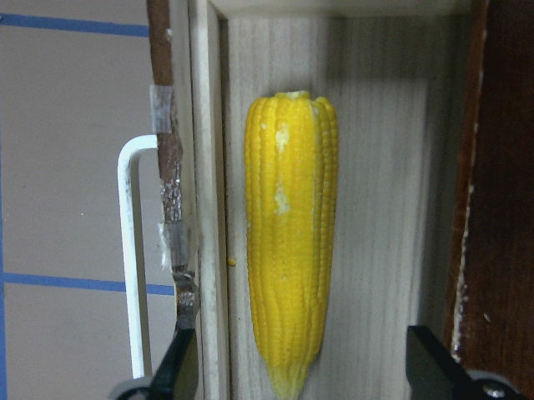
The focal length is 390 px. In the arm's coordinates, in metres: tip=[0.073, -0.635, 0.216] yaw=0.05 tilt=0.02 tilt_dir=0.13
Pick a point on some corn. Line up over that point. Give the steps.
Corn: at (292, 128)
Where the gripper would land: (291, 299)
Error right in the picture ≈ 0.002 m
Error up in the picture ≈ 0.090 m
Picture right, in the arm's axes = (cos(yaw), sin(yaw)) = (cos(0.05), sin(0.05)) = (0.999, 0.050)
Picture up, in the arm's axes = (-sin(yaw), cos(yaw)) = (-0.050, 0.999)
Move = error right * picture right + error up * picture up = 0.002 * (0.999, 0.050) + 0.090 * (-0.050, 0.999) = (-0.003, 0.090) m
New position = tip + move = (0.073, -0.635) + (-0.003, 0.090) = (0.070, -0.545) m
Length of the move = sqrt((-0.003)^2 + 0.090^2) = 0.090 m
Already lined up (within 0.02 m)? 0.090 >= 0.02, so no
